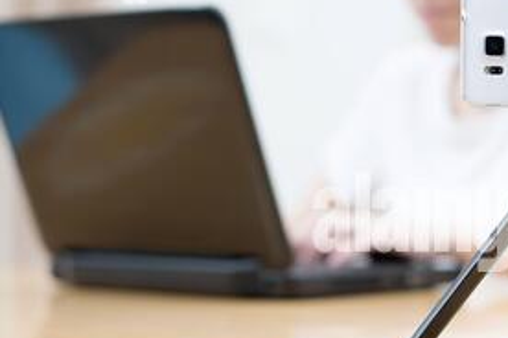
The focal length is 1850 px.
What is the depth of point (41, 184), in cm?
194.3
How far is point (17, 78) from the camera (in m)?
1.896
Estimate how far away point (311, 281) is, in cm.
180.5
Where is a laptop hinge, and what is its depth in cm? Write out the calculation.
Pixel: (161, 272)
Opposite edges: (54, 265), (260, 278)
Span in the image = √((260 − 54)² + (278 − 265)²) = 206 px
Actual span ≈ 20.7 cm
Distance = focal length × actual span ÷ span in the image = 1850 × 20.7 ÷ 206 = 185.9 cm
